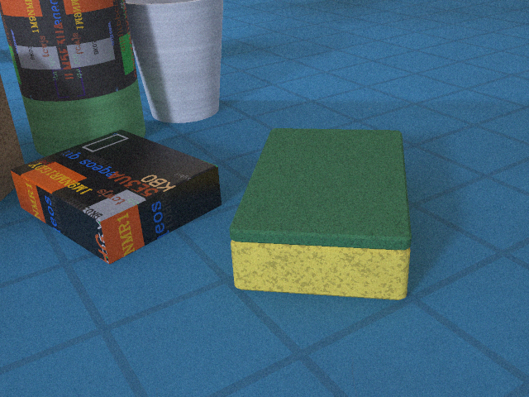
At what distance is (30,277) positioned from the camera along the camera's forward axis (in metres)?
0.263

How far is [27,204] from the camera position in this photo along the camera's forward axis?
312 mm

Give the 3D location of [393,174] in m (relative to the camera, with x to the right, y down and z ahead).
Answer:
(0.060, -0.011, 0.267)

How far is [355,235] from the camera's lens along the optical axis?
224mm

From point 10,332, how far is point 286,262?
0.113 meters

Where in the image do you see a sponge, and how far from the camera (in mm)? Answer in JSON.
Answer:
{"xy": [326, 216], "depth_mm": 237}

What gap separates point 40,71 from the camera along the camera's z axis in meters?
0.350

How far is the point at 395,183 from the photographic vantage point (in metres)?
0.260

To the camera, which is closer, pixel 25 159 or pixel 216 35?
pixel 25 159

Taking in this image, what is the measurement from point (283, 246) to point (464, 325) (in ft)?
0.247

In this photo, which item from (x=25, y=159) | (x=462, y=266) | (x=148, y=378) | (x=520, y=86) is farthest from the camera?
(x=520, y=86)

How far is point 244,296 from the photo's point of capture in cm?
24.3

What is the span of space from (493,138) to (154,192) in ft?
0.739

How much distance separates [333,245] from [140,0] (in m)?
0.287

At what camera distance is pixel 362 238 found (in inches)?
8.77

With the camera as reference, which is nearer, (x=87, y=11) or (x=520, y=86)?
(x=87, y=11)

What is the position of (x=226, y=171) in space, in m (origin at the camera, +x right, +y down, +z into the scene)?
(-0.023, -0.016, 0.351)

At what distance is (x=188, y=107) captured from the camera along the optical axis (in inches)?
16.56
